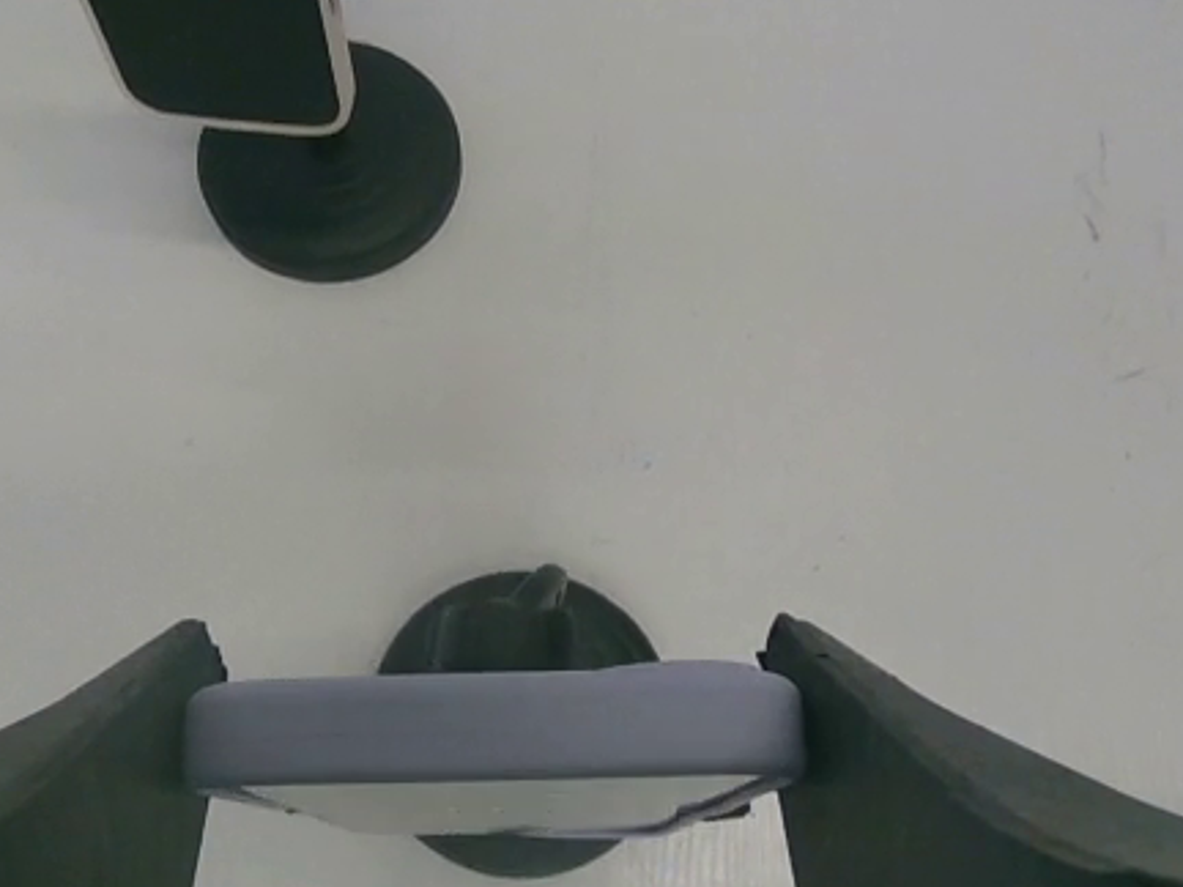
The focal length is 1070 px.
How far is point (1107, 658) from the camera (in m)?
0.414
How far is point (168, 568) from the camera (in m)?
0.421
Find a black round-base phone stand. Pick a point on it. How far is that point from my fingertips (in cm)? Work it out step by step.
Where the fingertips would meet: pixel (497, 647), depth ≈ 14.9 cm
Black round-base phone stand: pixel (335, 206), depth ≈ 44.5 cm
Forward = object depth − fingertip depth = 44.5 − 14.9 = 29.6 cm
Right of the fingertips ≈ -7.0 cm
Down from the fingertips ≈ -14.9 cm
Straight-line distance = √(forward² + right² + down²) = √(29.6² + (-7.0)² + (-14.9)²) = 33.9 cm
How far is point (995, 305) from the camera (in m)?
0.453
